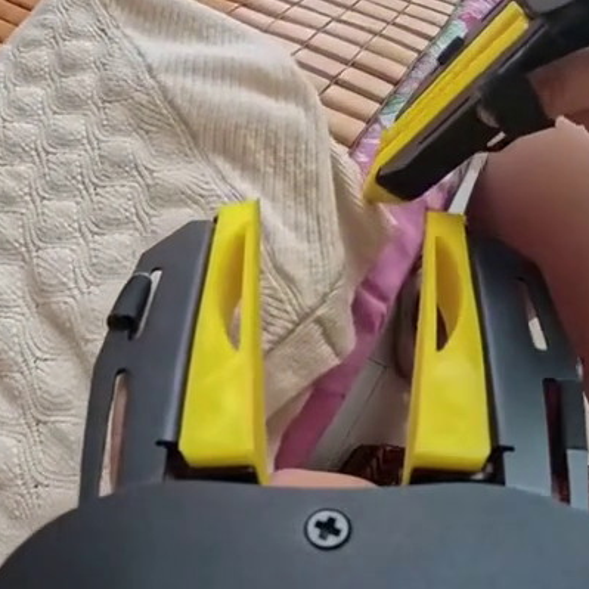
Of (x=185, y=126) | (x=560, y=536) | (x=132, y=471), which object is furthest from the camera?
(x=185, y=126)

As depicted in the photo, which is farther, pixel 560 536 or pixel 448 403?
pixel 448 403

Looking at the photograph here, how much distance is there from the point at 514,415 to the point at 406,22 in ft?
1.200

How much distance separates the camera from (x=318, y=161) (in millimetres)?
214

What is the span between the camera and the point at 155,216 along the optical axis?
0.668 ft

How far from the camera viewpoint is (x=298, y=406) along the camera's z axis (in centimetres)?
21.5

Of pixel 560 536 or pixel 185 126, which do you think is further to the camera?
pixel 185 126

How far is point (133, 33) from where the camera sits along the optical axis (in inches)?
8.55

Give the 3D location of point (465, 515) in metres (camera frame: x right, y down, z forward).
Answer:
(0.022, 0.032, 0.052)

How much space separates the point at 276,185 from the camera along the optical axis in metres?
0.212

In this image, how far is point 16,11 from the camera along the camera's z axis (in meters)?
0.337

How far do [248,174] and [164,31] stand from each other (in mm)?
116

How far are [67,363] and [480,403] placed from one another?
0.182m

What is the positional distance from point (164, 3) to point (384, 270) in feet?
0.730

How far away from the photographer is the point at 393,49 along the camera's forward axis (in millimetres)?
296

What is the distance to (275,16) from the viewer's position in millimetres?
313

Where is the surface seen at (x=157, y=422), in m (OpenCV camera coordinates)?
(-0.025, 0.023, 0.073)

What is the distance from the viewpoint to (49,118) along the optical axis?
0.663ft

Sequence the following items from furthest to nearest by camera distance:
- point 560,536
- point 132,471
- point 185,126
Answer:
point 185,126 > point 132,471 > point 560,536

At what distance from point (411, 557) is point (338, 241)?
17.5cm

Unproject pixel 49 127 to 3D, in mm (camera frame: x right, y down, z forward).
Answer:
(-142, -86, 202)

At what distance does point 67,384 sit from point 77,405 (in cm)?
1.1

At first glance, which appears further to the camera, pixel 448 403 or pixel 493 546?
pixel 448 403
